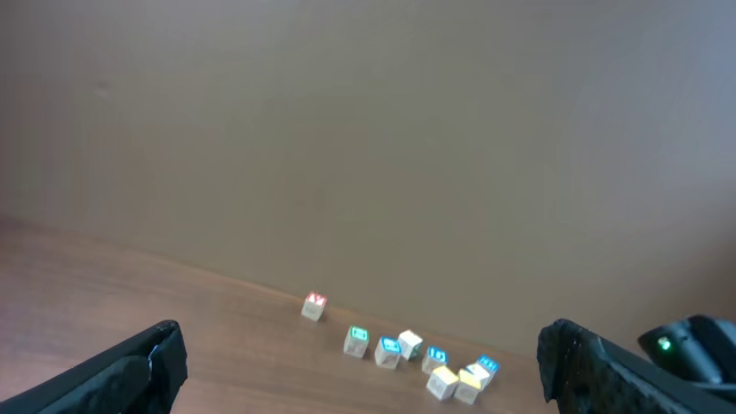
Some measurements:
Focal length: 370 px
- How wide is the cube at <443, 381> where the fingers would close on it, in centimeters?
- 4.2 centimeters.
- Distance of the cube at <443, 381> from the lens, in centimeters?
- 52.8 centimeters.
